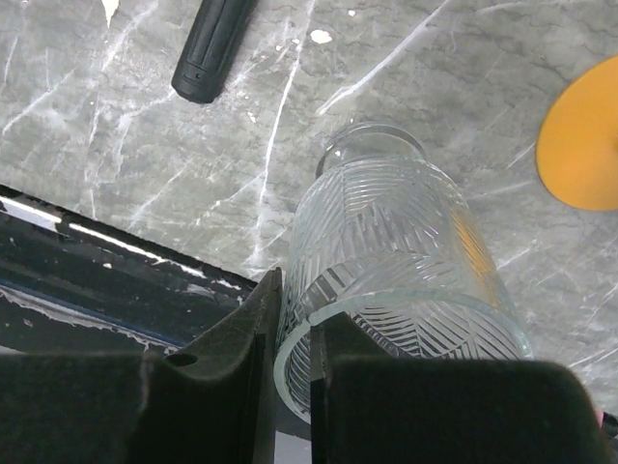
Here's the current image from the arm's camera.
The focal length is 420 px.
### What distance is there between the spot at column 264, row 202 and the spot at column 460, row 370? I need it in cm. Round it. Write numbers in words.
nineteen centimetres

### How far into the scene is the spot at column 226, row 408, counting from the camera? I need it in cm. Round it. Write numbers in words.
five centimetres

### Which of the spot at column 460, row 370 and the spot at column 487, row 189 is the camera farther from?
the spot at column 487, row 189

